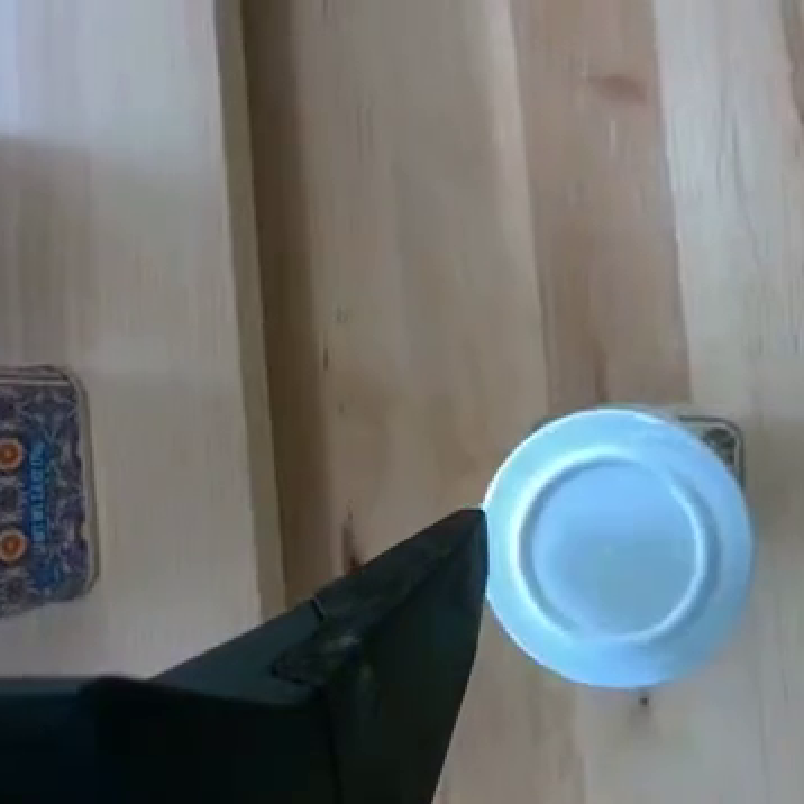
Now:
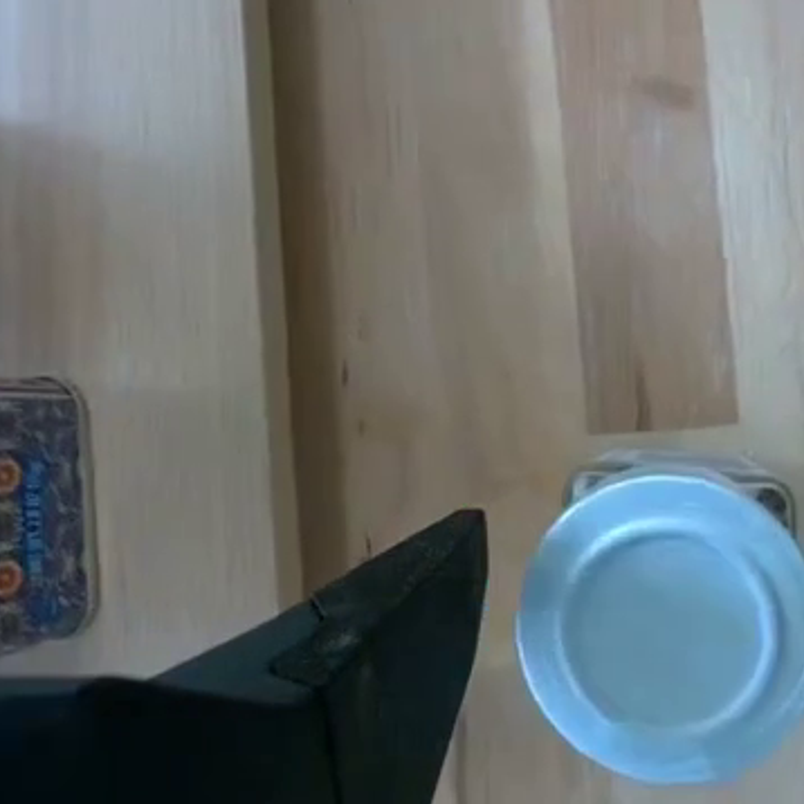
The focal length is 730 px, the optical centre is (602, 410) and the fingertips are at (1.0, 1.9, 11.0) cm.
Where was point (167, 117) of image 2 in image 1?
[150, 126]
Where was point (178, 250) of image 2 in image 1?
[162, 248]
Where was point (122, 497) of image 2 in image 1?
[117, 474]
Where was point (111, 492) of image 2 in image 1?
[107, 470]
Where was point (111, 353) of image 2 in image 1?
[105, 343]
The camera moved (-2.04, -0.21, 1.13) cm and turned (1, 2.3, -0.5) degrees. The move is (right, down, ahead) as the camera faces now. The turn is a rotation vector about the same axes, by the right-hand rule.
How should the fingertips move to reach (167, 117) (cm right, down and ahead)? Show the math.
Same point in image 1: (150, 126)
Lens distortion: small
With the camera's turn undone = (150, 126) rotated by (-1, -2.3, 0.5) degrees = (114, 129)
Shift in x = 114 - 167 = -53 px
Pixels from centre = 114 - 602 = -488 px
Depth = (focal length * move right - pixels from centre * move ahead) / shift = (730 * (-2.04) - (-488) * 1.13) / (-53) = (-1489.2 - (-551.44)) / (-53) = -937.76 / (-53) = 17.7 cm
Right of the camera: about -10.7 cm
Down from the camera: about -7.2 cm
Offset = (right, down, depth) - fingertips = (-10.7, -7.2, 17.7) - (1.0, 1.9, 11.0) = (-11.7, -9.1, 6.7) cm
Is that point where the fingertips would close? no
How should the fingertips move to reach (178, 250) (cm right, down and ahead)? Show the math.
Same point in image 1: (162, 248)
Lens distortion: small
With the camera's turn undone = (162, 248) rotated by (-1, -2.3, 0.5) degrees = (124, 253)
Shift in x = 124 - 178 = -54 px
Pixels from centre = 124 - 602 = -478 px
Depth = (focal length * move right - pixels from centre * move ahead) / shift = (730 * (-2.04) - (-478) * 1.13) / (-54) = (-1489.2 - (-540.14)) / (-54) = -949.06 / (-54) = 17.6 cm
Right of the camera = (x - centre x) * depth / focal length = (178 - 602) * 17.6 / 730 = -10.2 cm
Down from the camera = (y - centre y) * depth / focal length = (250 - 410) * 17.6 / 730 = -3.9 cm
Offset = (right, down, depth) - fingertips = (-10.2, -3.9, 17.6) - (1.0, 1.9, 11.0) = (-11.2, -5.8, 6.6) cm
Is that point where the fingertips would close? no
